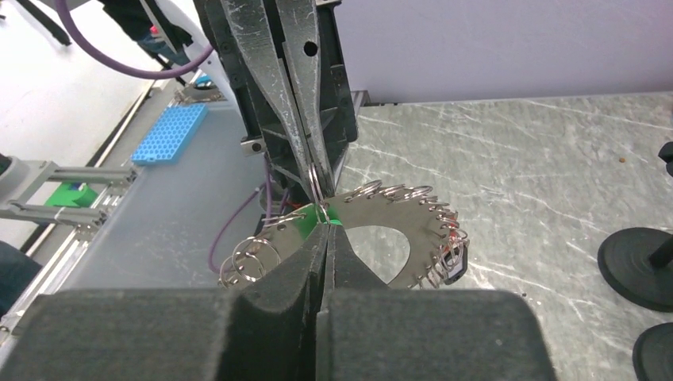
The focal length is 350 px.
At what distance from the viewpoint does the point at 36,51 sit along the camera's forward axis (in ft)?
6.559

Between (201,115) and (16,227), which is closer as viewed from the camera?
(201,115)

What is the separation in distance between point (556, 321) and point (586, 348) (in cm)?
3.9

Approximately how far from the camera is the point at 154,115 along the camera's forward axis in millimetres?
2531

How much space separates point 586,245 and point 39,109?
8.733 ft

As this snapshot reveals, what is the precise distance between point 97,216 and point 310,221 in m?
0.780

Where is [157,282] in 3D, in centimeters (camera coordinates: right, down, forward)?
(-32.8, 16.7, 60.6)

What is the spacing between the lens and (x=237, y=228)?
63.7 centimetres

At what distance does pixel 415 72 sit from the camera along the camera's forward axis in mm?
724

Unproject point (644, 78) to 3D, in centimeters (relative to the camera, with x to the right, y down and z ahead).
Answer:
(55.7, -20.3, 63.0)

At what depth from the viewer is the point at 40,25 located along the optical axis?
6.639 feet

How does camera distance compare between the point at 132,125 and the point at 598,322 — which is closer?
the point at 598,322

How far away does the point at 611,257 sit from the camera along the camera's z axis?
1.449 feet

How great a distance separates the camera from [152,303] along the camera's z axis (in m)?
0.033

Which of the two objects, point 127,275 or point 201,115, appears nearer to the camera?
point 127,275

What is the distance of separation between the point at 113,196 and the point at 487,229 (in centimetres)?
79.8

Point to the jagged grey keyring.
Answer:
(421, 238)

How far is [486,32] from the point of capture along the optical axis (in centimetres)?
62.5
